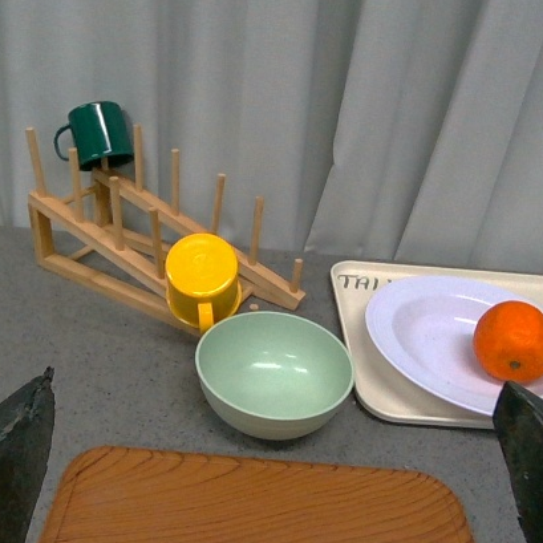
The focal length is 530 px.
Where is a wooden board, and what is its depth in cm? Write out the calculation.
Pixel: (152, 530)
Endpoints: (44, 529), (469, 529)
Size in pixels = 469 − 44 = 425 px
True size ≈ 30.8 cm
Depth = focal length × true size / size in pixels = 530 × 30.8 / 425 = 38.4 cm
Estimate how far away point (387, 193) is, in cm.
69.7
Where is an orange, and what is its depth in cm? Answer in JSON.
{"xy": [515, 339], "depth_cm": 49.8}
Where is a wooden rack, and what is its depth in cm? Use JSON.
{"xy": [113, 239], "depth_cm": 58.8}
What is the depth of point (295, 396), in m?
0.494
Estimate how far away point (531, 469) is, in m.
0.087
